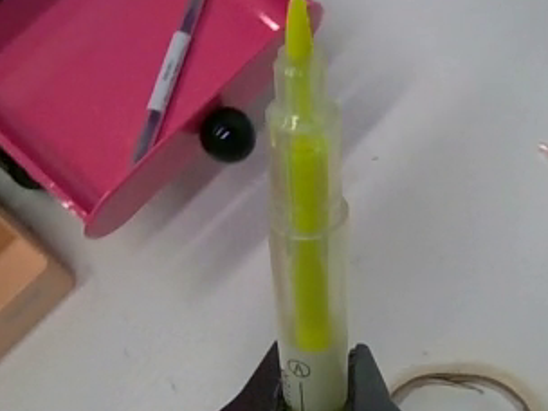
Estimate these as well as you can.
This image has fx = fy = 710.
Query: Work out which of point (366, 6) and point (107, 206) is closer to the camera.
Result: point (107, 206)
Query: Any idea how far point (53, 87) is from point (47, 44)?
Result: 27 millimetres
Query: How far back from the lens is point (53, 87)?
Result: 417 millimetres
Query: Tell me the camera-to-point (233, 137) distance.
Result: 382 millimetres
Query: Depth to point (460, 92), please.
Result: 508 millimetres
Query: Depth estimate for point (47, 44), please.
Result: 424 millimetres
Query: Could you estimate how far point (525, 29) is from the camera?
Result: 520 millimetres
